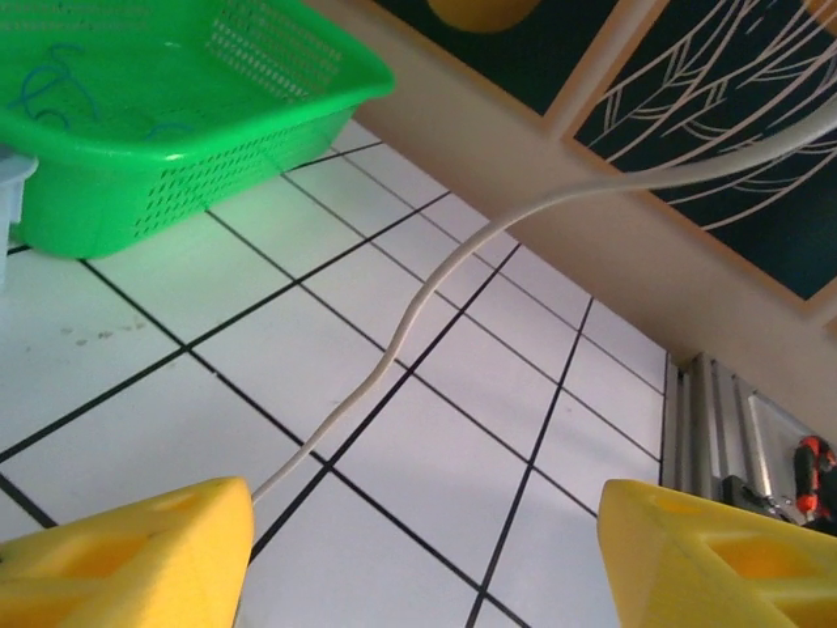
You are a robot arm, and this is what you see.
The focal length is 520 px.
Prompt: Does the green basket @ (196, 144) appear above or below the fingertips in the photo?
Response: above

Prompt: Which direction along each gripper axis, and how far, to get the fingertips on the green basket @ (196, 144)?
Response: 4.2 inches to the left; 1.5 inches up; 7.3 inches forward

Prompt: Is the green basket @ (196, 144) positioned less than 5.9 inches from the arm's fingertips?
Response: nope

